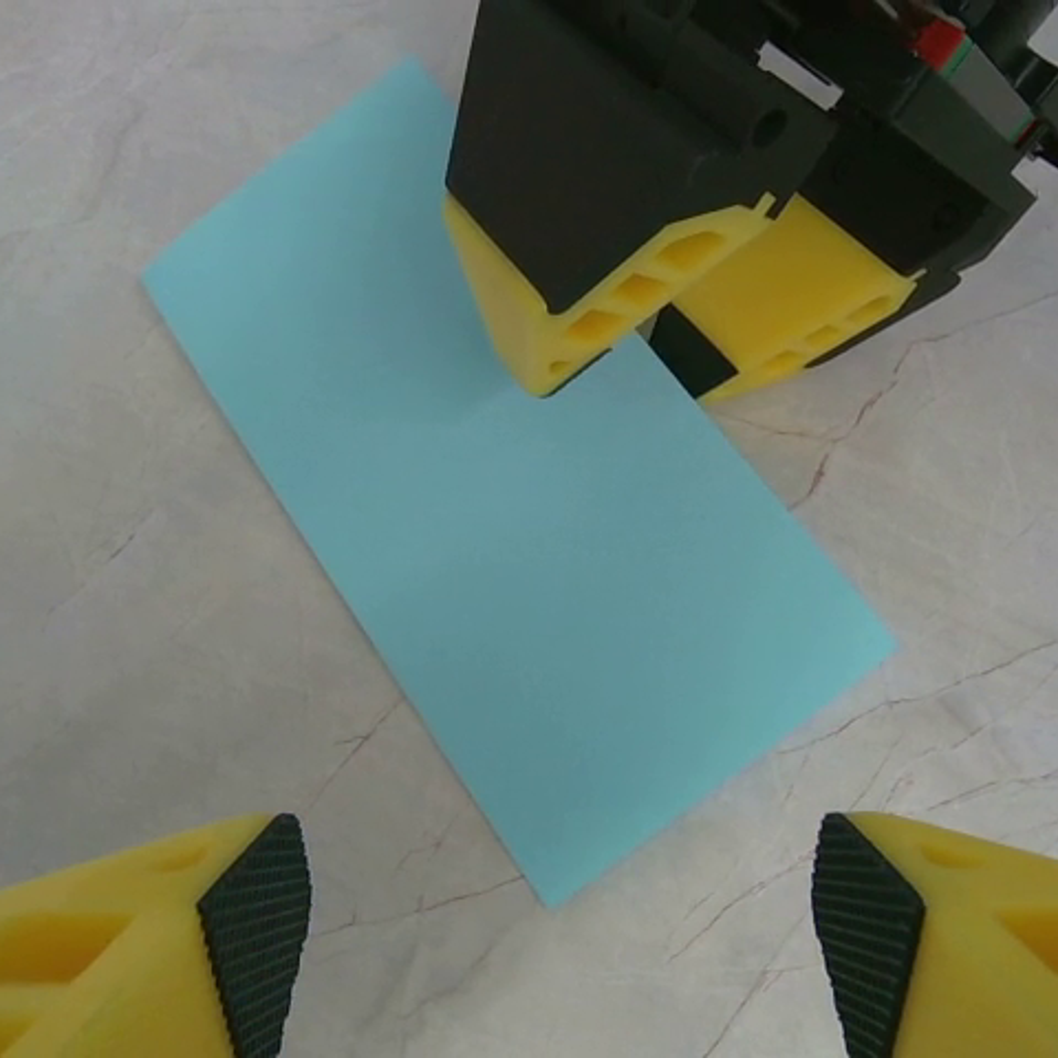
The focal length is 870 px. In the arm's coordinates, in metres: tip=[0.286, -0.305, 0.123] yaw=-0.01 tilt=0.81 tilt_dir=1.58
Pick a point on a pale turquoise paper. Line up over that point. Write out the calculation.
Pale turquoise paper: at (600, 611)
Spot straight below the gripper: (568, 854)
Offset right in the picture ≈ 0.008 m
Offset up in the picture ≈ 0.054 m
Picture right, in the arm's axes = (cos(yaw), sin(yaw)) = (cos(-0.01), sin(-0.01)) = (1.000, -0.010)
Picture up, in the arm's axes = (-sin(yaw), cos(yaw)) = (0.010, 1.000)
Move = offset right × picture right + offset up × picture up = 0.008 × (1.000, -0.010) + 0.054 × (0.010, 1.000) = (0.009, 0.054) m
New position = tip + move = (0.286, -0.305) + (0.009, 0.054) = (0.295, -0.251) m
Distance to move = √(0.009² + 0.054²) = 0.055 m
Lined up already (within 0.02 m)? 0.055 ≥ 0.02, so no
